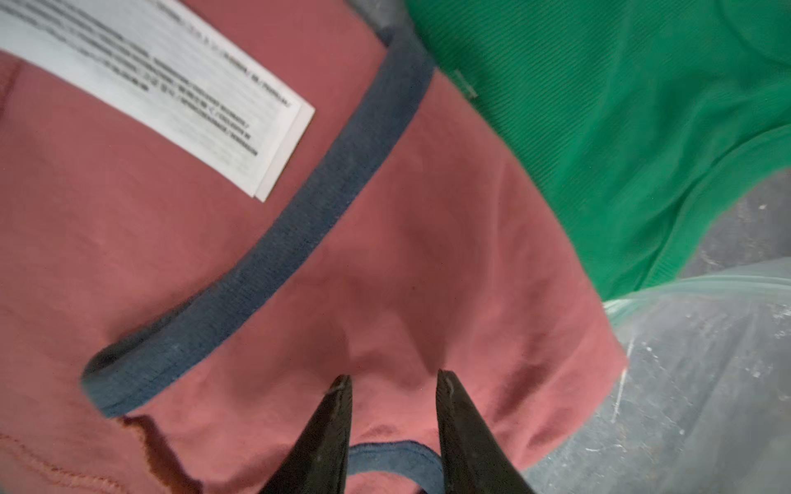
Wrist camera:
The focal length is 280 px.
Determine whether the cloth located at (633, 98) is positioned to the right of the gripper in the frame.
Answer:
yep
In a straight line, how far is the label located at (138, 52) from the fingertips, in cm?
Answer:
11.9 cm
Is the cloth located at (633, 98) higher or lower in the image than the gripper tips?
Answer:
higher
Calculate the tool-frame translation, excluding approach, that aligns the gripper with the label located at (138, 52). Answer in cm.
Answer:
left by 6.6 cm; up by 9.6 cm
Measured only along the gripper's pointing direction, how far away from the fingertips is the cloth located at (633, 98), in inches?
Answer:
2.7 in
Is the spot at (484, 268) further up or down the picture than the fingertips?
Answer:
up
